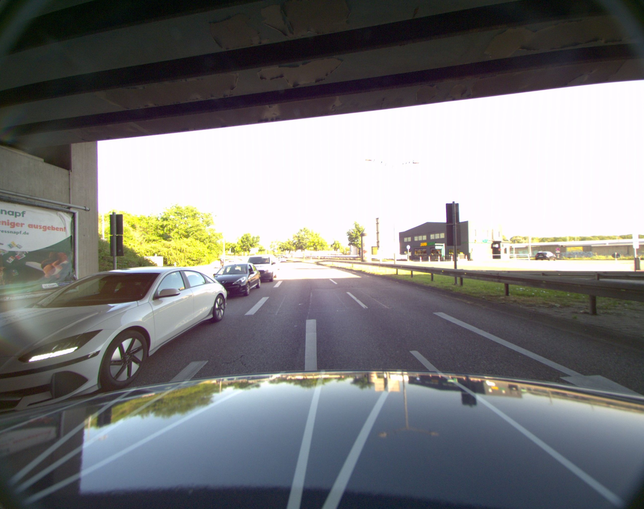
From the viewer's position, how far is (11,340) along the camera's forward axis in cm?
253

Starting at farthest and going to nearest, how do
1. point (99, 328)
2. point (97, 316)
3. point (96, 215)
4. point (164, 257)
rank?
point (164, 257)
point (96, 215)
point (97, 316)
point (99, 328)

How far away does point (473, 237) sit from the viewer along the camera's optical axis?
135 feet

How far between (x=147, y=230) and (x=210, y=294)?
66128mm

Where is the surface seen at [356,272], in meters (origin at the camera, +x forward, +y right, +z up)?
(21.05, 3.09, -1.45)

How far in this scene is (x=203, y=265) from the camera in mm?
45686

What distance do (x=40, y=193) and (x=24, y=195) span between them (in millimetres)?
377

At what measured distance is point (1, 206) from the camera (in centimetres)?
590

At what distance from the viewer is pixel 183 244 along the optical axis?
43.5 metres

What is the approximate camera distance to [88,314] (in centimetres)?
316

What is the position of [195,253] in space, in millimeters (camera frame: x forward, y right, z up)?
(44633, -25208, 778)

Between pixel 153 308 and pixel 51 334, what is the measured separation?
1029mm

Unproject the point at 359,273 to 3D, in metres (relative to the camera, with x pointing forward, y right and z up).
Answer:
(19.75, 3.16, -1.45)

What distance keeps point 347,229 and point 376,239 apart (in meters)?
31.7

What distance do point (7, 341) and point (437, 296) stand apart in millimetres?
9800

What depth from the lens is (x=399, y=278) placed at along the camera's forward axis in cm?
1306

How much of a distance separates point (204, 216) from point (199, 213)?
104 inches

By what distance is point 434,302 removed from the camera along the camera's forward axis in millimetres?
7480

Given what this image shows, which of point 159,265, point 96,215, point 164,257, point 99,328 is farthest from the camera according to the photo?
point 164,257

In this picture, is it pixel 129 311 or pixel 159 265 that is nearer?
pixel 129 311

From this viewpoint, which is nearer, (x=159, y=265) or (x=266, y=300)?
(x=266, y=300)

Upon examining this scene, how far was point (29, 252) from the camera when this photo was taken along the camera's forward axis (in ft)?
21.1

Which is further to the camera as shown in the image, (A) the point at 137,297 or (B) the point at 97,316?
(A) the point at 137,297
